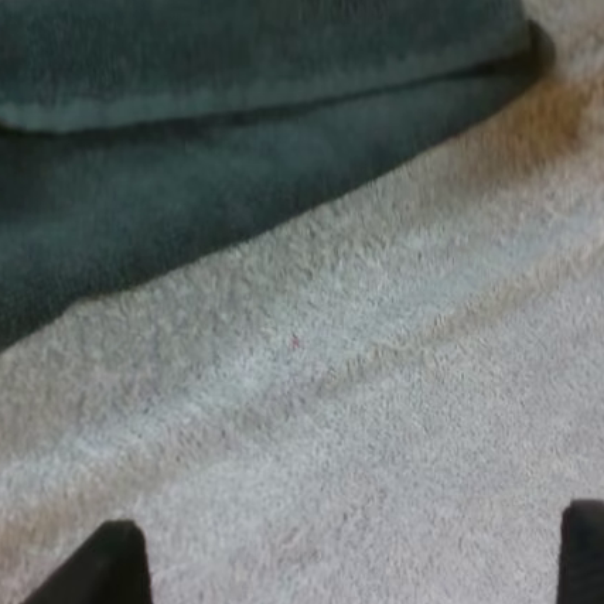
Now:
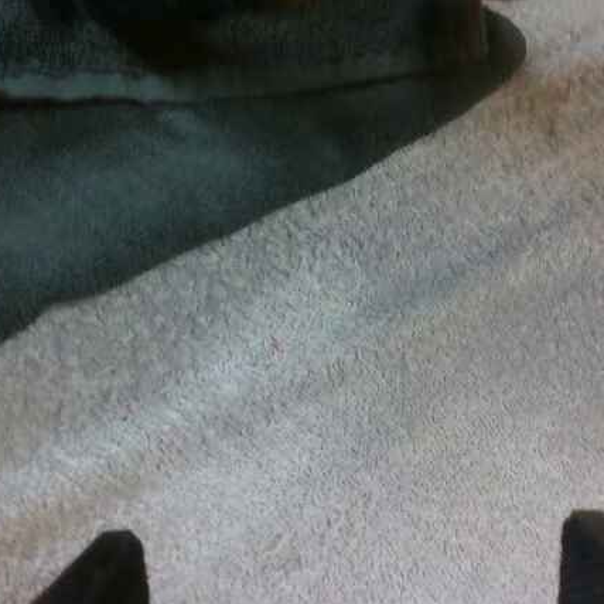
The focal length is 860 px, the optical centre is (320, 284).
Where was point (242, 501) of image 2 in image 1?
[260, 495]
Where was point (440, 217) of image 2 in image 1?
[462, 218]
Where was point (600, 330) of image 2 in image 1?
out of view
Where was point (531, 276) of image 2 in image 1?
[550, 276]
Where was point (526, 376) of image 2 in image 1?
[544, 377]
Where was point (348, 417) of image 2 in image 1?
[366, 414]
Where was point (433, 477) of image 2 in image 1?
[449, 475]
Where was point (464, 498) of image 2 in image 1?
[480, 497]
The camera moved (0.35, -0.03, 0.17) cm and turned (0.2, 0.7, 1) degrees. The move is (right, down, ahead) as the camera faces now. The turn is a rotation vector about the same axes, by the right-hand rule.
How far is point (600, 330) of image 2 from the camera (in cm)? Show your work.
Same point in image 1: out of view, so can't triangulate
Estimated depth ≈ 36.8 cm
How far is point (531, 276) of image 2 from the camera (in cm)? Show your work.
Same point in image 1: (550, 276)
Lens distortion: small
Corrected for the turn = (550, 276) rotated by (-0.2, -0.7, -1) degrees = (539, 275)
Disparity in x = 539 - 531 = 8 px, too small to triangulate
Estimated depth ≈ 36.0 cm
